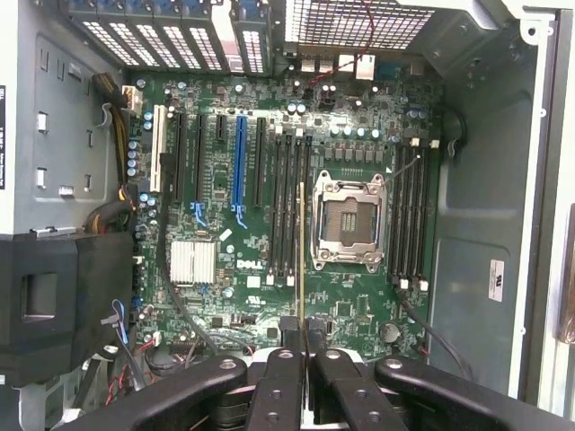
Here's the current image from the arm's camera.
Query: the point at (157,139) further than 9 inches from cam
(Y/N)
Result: Y
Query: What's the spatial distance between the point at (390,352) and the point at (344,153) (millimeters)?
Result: Around 216 millimeters, point to point.
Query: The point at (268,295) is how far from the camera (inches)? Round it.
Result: About 15 inches from the camera.
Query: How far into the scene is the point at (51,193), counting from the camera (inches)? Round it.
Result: The camera is 10 inches from the point at (51,193).
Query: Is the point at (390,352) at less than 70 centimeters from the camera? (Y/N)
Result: Y
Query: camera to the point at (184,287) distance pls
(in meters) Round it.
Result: Its depth is about 0.37 meters.
